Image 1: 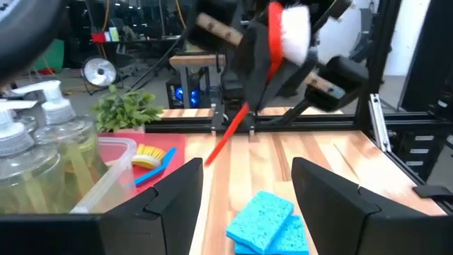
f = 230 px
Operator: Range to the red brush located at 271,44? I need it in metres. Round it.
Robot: 0.19
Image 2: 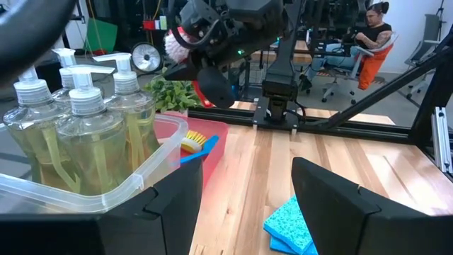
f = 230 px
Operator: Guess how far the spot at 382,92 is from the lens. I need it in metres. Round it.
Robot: 0.54
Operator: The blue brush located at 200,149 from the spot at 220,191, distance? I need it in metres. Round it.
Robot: 0.12
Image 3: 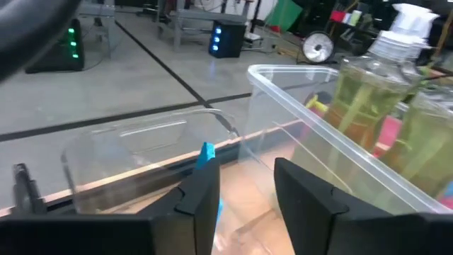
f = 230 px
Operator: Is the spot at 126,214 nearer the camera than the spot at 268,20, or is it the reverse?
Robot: spot at 126,214
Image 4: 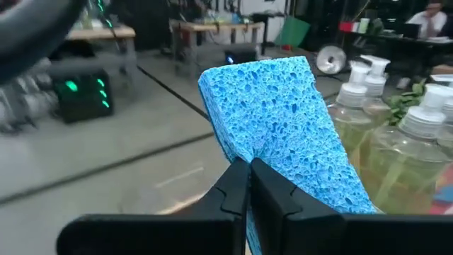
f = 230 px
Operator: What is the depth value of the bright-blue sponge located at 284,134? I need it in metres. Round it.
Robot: 0.12
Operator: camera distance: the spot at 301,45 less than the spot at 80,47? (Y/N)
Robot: N
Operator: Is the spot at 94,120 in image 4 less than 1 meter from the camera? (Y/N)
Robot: N
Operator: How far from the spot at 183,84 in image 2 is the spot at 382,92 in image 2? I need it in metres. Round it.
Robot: 0.48
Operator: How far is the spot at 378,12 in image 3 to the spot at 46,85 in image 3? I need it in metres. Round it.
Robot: 4.46
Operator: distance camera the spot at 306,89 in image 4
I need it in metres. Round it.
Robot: 0.13
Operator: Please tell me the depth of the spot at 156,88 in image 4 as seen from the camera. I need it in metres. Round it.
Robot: 3.27
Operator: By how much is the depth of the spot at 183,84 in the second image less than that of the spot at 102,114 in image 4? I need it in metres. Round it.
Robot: 1.87
